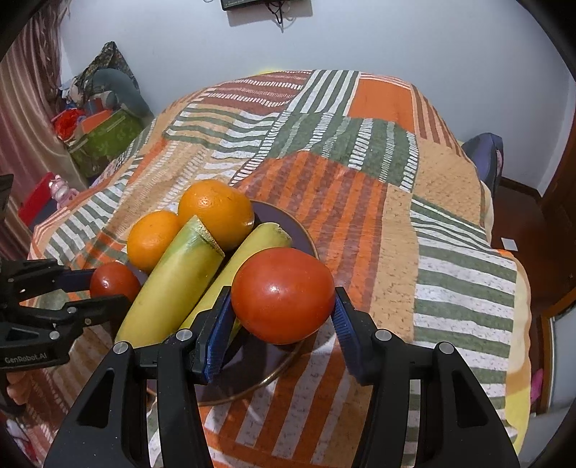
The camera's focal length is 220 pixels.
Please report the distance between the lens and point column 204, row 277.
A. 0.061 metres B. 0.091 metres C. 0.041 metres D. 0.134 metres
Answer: D.
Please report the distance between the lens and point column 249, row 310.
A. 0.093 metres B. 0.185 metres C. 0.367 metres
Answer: A.
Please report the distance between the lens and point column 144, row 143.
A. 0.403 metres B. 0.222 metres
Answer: A.
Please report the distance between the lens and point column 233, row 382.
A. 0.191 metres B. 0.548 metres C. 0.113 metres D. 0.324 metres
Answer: C.
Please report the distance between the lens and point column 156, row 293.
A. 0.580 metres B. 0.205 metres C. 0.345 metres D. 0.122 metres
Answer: D.
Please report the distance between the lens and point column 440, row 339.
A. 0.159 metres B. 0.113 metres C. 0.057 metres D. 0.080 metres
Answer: B.
